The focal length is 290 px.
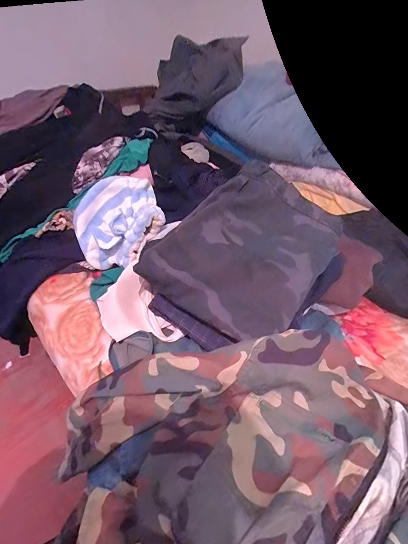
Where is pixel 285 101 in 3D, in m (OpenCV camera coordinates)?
(0.289, -0.599, 1.031)

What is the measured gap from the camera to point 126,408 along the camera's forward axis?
43.8cm

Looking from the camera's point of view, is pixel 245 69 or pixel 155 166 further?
pixel 245 69

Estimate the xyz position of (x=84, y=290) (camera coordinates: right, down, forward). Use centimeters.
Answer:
(-26.8, 4.2, 65.4)

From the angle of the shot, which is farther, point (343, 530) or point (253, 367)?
point (253, 367)

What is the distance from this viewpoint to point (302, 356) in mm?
428

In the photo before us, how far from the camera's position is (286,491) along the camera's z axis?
33.3 cm

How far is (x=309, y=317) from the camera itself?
0.625 m

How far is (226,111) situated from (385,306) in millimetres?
826

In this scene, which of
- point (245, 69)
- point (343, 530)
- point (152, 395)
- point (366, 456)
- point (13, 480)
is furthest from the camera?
point (245, 69)

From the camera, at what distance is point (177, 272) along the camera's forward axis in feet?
1.615

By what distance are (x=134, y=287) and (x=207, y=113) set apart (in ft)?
2.766

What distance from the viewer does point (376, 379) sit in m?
0.519

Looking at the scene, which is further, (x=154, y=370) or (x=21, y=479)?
(x=21, y=479)

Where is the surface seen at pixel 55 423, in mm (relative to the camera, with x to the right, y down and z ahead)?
(-538, 548, 1062)

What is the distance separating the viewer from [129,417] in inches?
17.05

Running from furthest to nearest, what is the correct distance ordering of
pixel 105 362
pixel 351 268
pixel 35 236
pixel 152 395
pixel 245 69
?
pixel 245 69
pixel 35 236
pixel 351 268
pixel 105 362
pixel 152 395

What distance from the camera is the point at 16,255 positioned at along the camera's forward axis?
72.9cm

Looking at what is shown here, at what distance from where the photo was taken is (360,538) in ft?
1.013

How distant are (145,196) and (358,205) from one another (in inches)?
26.11

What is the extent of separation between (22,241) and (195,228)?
1.568ft

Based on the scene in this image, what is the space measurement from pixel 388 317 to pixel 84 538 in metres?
0.713

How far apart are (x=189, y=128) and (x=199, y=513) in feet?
3.841
